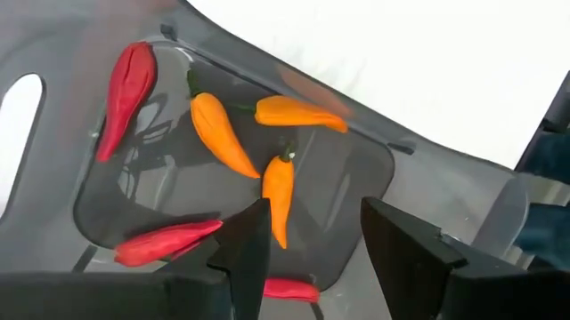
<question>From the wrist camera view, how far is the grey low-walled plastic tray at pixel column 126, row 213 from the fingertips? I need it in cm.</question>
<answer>11.2 cm</answer>
